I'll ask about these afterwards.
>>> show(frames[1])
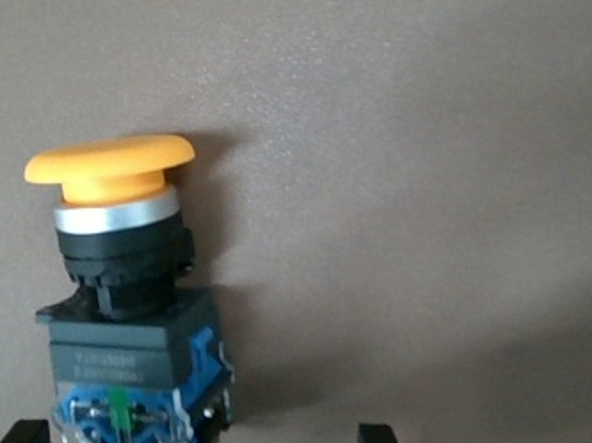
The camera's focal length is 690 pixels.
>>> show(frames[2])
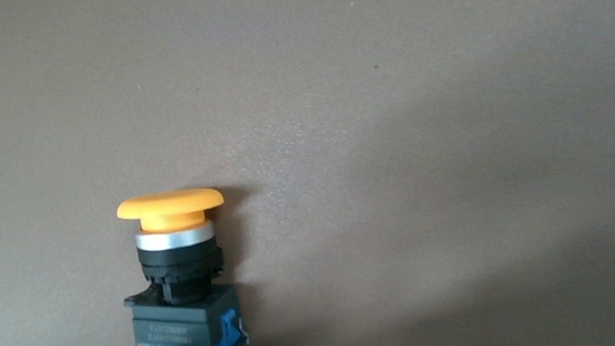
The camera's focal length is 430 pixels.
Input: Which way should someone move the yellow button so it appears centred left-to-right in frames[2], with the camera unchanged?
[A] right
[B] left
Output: A
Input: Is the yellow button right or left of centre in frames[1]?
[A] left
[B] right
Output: A
